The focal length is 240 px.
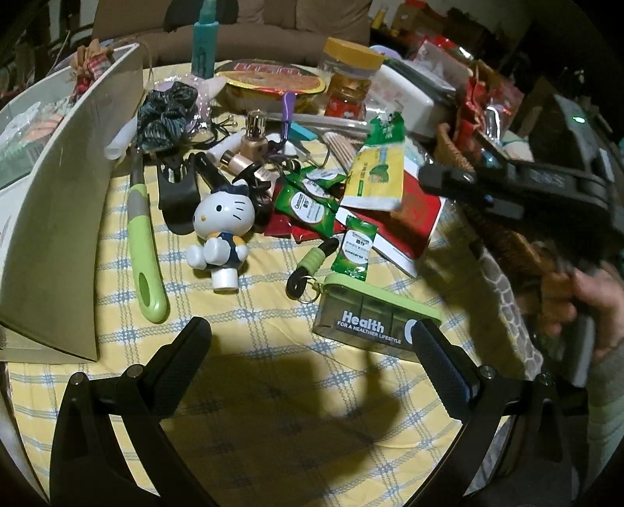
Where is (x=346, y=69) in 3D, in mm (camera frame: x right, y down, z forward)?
(53, -281, 287)

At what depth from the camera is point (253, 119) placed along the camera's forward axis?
19.5 centimetres

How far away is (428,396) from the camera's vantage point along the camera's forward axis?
156 millimetres

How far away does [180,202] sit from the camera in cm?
16.3

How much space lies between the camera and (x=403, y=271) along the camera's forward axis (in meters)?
0.216

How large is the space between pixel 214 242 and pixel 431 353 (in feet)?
0.427

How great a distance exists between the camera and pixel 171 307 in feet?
0.471

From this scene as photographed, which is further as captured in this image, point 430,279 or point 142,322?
point 430,279

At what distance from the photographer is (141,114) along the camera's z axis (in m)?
0.162

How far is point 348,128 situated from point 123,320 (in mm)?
303

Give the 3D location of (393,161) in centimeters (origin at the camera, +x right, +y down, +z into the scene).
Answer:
(8.0, -9.0, 21.6)

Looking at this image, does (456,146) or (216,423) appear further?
(456,146)

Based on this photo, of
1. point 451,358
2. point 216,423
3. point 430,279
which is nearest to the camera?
point 451,358

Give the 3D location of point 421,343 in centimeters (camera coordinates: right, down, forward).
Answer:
(4.9, 4.0, 9.4)

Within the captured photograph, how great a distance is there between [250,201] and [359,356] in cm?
13.6

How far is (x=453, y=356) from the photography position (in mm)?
72

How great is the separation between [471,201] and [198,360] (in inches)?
7.50

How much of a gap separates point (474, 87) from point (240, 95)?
379 millimetres

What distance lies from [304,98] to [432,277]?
0.873 feet

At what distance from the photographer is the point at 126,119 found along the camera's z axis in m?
0.197

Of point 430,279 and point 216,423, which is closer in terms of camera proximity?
point 216,423

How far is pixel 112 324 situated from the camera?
12.1 centimetres

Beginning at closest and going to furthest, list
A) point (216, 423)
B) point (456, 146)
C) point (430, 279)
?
1. point (216, 423)
2. point (430, 279)
3. point (456, 146)
